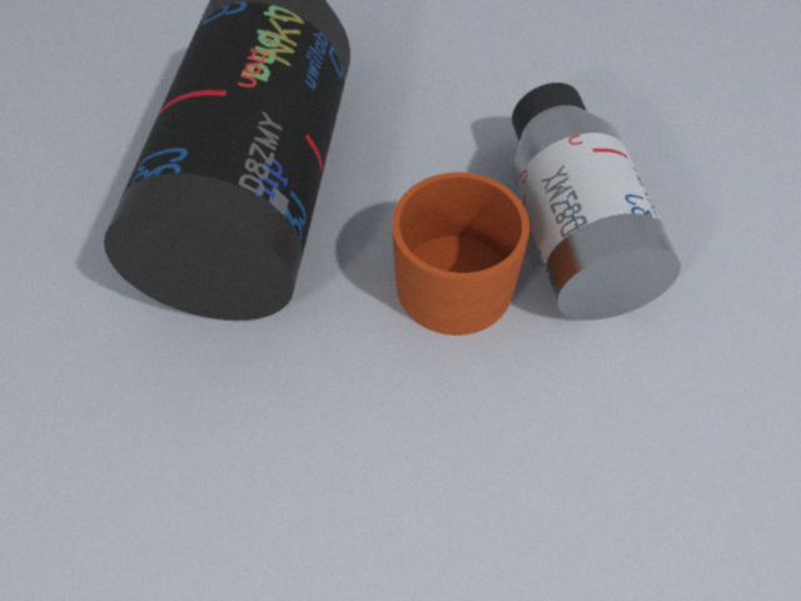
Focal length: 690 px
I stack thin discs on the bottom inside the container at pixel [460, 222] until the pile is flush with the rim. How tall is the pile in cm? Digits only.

3

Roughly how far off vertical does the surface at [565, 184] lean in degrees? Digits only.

55

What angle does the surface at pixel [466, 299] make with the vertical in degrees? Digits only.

1

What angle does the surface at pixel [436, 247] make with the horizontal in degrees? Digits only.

1

